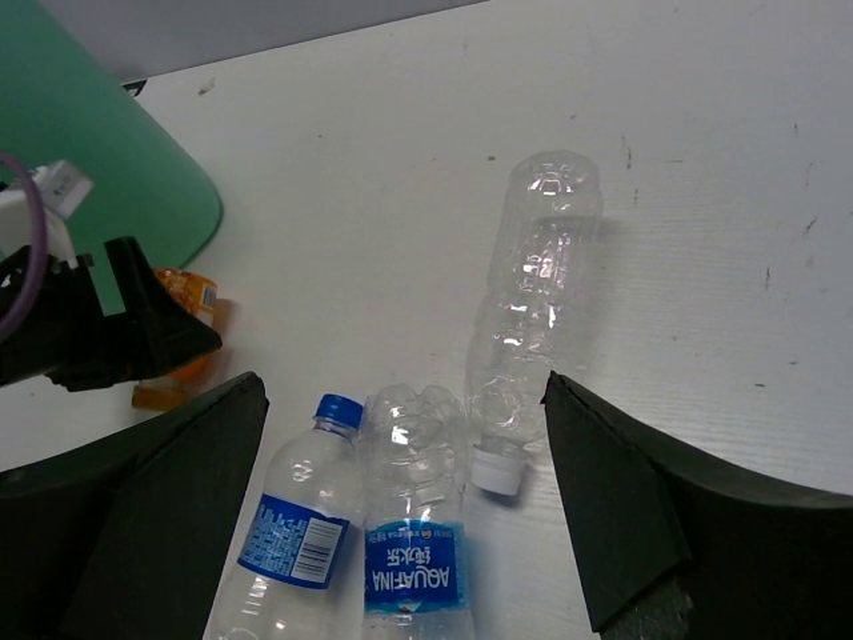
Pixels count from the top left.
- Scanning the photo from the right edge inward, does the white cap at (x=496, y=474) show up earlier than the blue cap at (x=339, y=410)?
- Yes.
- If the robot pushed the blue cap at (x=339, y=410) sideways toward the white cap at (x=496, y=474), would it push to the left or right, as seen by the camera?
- Right.
